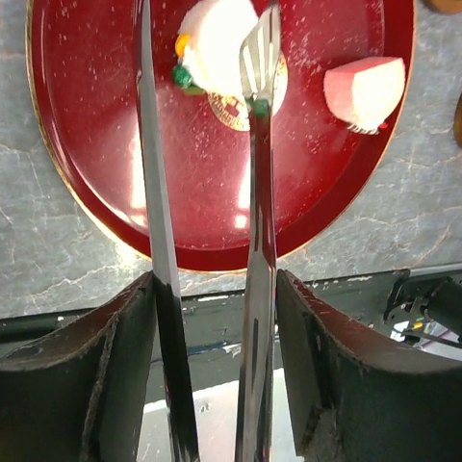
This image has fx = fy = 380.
Q1. In the image, should the white pastry at pixel (216, 42) move up or down to reach the red plate at pixel (100, 144)?
A1. down

Q2. Should the red plate at pixel (100, 144) be moved right or left so that it lands in the horizontal middle of the photo?
A2. right

Q3. Could you check if the red plate at pixel (100, 144) is to the left or right of the white pastry at pixel (216, 42) in this image?
A3. left

Q4. After the gripper moves 7 cm in its pointing direction, are the fingertips beyond the point level with the white pastry at pixel (216, 42)?
A4. No

Q5. Does pushing the gripper 6 cm ahead make its fingertips undershoot the red plate at pixel (100, 144)?
A5. Yes

